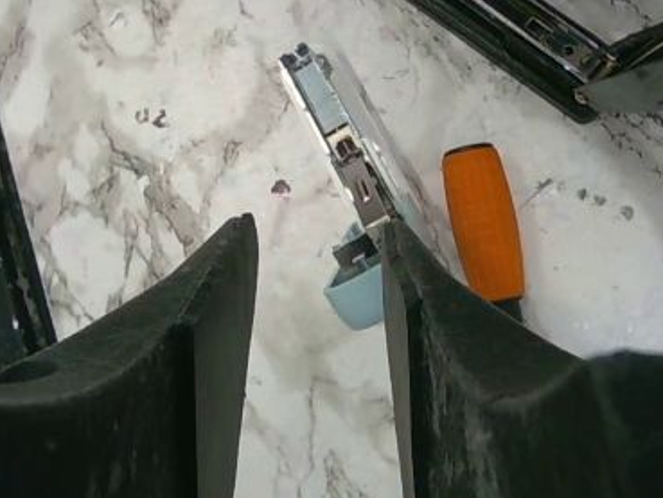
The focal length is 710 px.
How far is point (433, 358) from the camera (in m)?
0.079
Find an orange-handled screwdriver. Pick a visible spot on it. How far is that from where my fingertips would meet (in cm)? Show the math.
Where the fingertips would meet: at (315, 239), depth ≈ 14.9 cm
Orange-handled screwdriver: at (484, 218), depth ≈ 28.3 cm
Forward = object depth - fingertip depth = 28.3 - 14.9 = 13.4 cm
Right of the fingertips ≈ 6.2 cm
Down from the fingertips ≈ 0.9 cm
Straight-line distance = √(forward² + right² + down²) = √(13.4² + 6.2² + 0.9²) = 14.8 cm
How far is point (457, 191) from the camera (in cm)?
28.9
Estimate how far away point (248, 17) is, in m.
0.368
